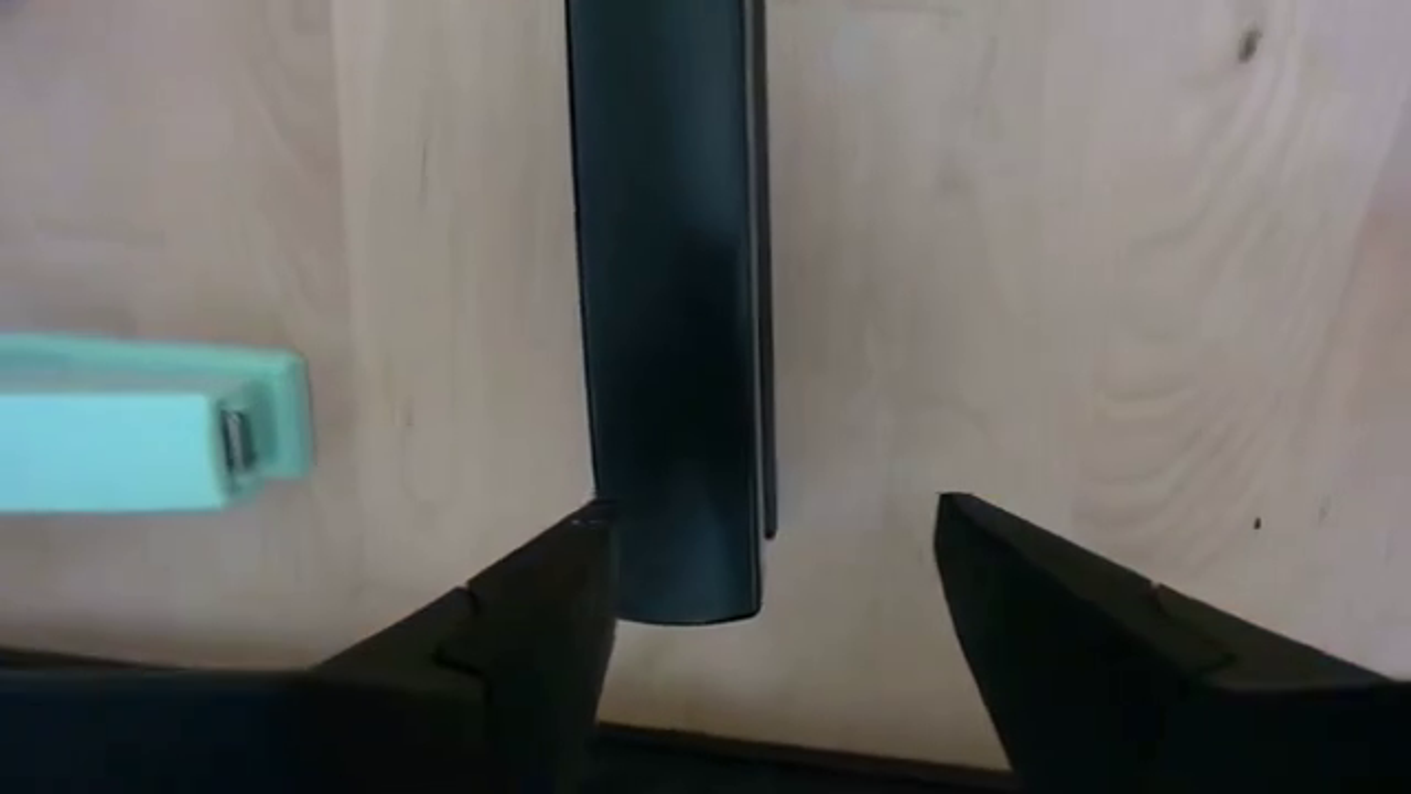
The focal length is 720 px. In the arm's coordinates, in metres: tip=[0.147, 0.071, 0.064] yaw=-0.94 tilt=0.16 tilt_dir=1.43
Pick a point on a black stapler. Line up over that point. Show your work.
Black stapler: pixel (669, 287)
Going straight down, the gripper lands at: (783, 403)
Offset right in the image ≈ -0.020 m
Offset up in the image ≈ 0.033 m
Image right, in the arm's axes = (cos(yaw), sin(yaw)) = (cos(-0.94), sin(-0.94)) = (0.590, -0.808)
Image up, in the arm's axes = (-sin(yaw), cos(yaw)) = (0.808, 0.590)
Move = offset right · image right + offset up · image up = -0.020 · (0.590, -0.808) + 0.033 · (0.808, 0.590) = (0.015, 0.036) m
Goal = tip + move = (0.147, 0.071) + (0.015, 0.036) = (0.162, 0.107) m
Distance to move = √(0.015² + 0.036²) = 0.039 m
Lined up already (within 0.02 m)? 0.039 ≥ 0.02, so no
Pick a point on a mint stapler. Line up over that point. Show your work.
Mint stapler: pixel (151, 424)
Going straight down, the gripper lands at: (783, 403)
Offset right in the image ≈ -0.139 m
Offset up in the image ≈ 0.001 m
Image right, in the arm's axes = (cos(yaw), sin(yaw)) = (cos(-0.94), sin(-0.94)) = (0.590, -0.808)
Image up, in the arm's axes = (-sin(yaw), cos(yaw)) = (0.808, 0.590)
Move = offset right · image right + offset up · image up = -0.139 · (0.590, -0.808) + 0.001 · (0.808, 0.590) = (-0.081, 0.113) m
Goal = tip + move = (0.147, 0.071) + (-0.081, 0.113) = (0.066, 0.184) m
Distance to move = √((-0.081)² + 0.113²) = 0.139 m
Lined up already (within 0.02 m)? 0.139 ≥ 0.02, so no
